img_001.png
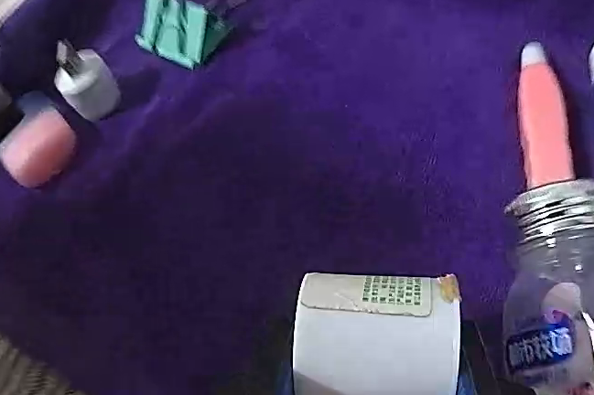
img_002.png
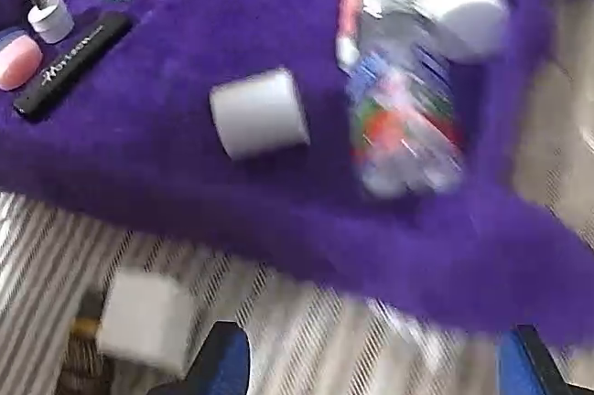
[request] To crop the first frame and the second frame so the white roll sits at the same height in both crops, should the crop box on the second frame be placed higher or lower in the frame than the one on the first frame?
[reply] higher
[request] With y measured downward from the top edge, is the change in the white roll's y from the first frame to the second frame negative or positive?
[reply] negative
